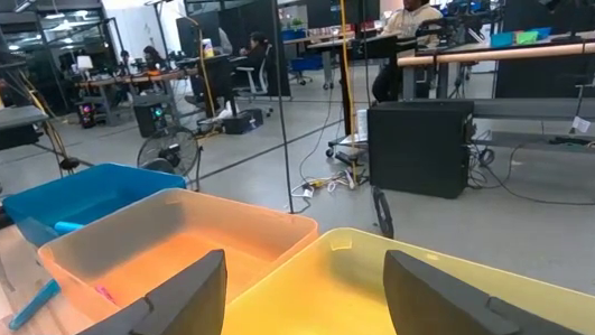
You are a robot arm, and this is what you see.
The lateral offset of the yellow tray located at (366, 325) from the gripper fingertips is 70 millimetres right.
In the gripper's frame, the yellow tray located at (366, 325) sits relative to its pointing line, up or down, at 152 millimetres down.
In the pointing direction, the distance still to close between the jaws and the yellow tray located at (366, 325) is 159 millimetres.
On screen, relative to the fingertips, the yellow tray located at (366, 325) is lower.
